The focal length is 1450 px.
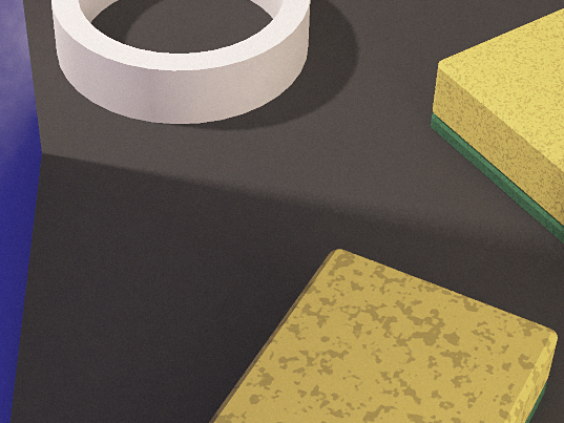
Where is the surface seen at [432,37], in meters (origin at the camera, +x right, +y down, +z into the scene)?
(0.058, -0.067, 0.557)

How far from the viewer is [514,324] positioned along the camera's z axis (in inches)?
16.30

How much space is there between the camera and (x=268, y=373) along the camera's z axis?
0.399m

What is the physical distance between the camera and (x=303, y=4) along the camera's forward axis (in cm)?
52.9

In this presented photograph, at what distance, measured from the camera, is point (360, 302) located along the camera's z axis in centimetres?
41.9

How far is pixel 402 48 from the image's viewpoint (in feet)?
1.807

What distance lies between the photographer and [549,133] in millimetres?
470

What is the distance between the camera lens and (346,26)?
0.560 metres

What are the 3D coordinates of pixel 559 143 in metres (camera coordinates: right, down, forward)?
(0.089, -0.022, 0.467)

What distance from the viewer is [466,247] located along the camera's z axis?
474 millimetres

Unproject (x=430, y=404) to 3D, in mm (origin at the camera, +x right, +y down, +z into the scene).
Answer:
(40, 53, 392)

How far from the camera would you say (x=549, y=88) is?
0.487 meters

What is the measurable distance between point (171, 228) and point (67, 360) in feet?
0.211
